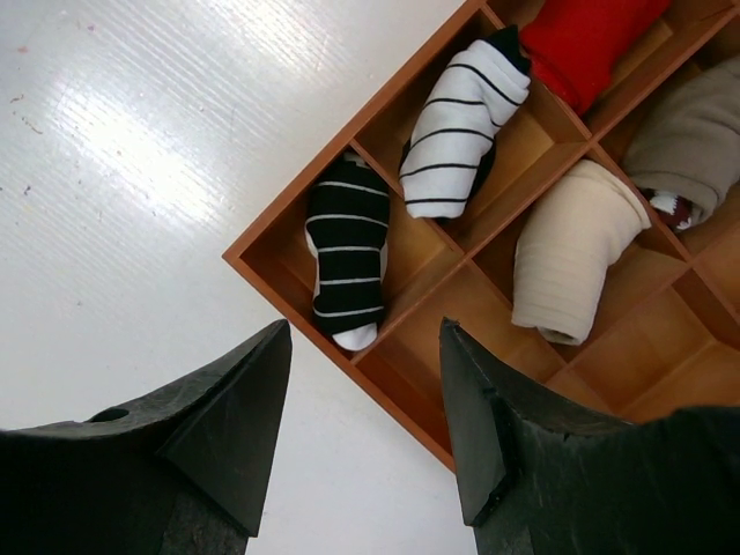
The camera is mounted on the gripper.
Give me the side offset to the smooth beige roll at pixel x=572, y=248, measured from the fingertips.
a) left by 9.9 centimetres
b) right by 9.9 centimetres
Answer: b)
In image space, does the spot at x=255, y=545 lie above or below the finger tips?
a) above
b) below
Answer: b)
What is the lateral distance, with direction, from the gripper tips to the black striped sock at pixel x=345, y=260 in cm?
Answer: Left by 1.3 centimetres
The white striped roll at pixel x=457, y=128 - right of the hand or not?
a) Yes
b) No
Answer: a)
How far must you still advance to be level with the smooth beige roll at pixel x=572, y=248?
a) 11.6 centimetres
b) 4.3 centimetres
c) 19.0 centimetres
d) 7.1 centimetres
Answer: d)
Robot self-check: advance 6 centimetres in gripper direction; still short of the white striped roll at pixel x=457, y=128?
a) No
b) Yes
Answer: b)
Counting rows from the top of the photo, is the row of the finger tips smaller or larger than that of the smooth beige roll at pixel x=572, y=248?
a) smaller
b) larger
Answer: b)
